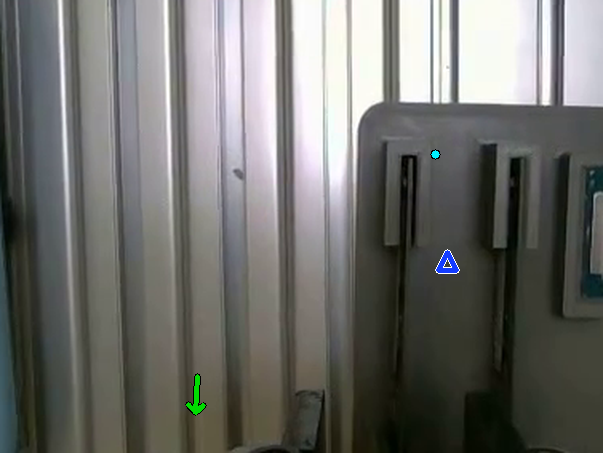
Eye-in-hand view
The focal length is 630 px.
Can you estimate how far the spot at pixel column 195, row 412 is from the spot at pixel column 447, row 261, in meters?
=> Around 0.11 m, point to point.
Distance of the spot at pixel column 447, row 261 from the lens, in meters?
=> I'd say 0.23 m.
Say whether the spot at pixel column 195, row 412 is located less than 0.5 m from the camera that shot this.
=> Yes
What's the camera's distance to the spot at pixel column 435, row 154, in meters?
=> Approximately 0.23 m.
